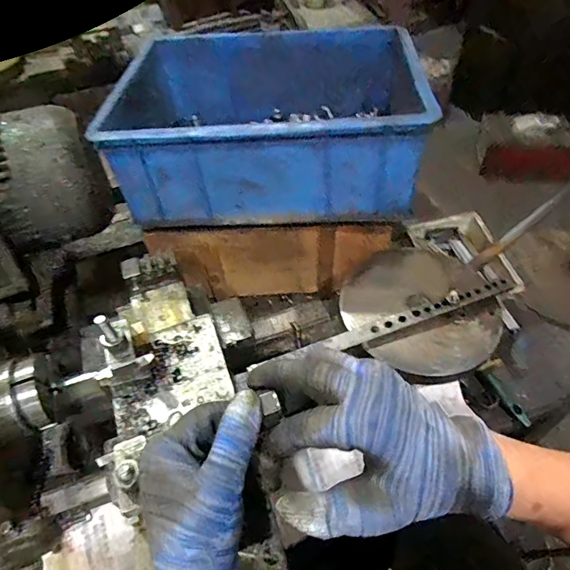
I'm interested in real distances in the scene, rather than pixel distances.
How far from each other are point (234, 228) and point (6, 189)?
11.61 inches

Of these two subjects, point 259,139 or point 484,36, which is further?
point 484,36

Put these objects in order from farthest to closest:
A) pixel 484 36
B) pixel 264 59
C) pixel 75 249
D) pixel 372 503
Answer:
pixel 484 36, pixel 75 249, pixel 264 59, pixel 372 503

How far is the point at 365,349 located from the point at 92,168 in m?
0.46

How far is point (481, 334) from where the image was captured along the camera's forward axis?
505mm

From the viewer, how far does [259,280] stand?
705mm

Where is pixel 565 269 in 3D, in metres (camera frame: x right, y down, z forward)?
(1.003, -0.055, 1.569)

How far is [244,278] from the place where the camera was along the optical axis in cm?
69.6

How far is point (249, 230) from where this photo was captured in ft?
2.03

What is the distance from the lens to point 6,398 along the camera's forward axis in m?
0.38

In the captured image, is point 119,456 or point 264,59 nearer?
point 119,456

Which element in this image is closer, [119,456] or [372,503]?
[372,503]

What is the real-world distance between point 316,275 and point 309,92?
1.008 ft

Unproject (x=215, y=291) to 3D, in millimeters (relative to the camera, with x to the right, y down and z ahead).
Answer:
(-113, 10, 705)

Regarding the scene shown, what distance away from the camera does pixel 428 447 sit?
240 millimetres

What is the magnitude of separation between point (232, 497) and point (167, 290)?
360 mm

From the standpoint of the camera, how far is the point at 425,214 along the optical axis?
0.85m

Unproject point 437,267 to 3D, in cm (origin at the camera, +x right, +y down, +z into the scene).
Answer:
(20.0, -2.3, 57.6)

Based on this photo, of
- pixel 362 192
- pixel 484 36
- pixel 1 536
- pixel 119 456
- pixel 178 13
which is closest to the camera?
pixel 119 456

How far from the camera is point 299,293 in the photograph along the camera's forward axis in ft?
2.37

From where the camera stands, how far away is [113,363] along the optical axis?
40.8 cm

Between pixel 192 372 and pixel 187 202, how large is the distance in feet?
0.80

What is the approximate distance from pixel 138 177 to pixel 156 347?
22.0 cm
